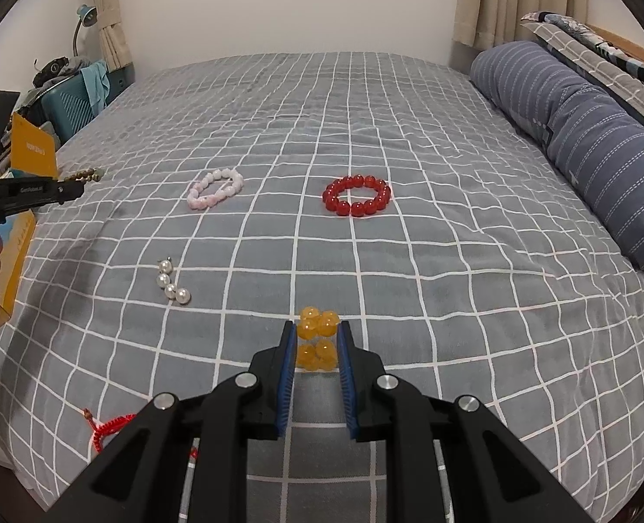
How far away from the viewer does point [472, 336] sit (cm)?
17
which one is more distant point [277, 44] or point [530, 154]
point [277, 44]
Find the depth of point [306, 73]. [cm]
69
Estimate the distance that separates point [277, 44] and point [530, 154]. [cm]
97
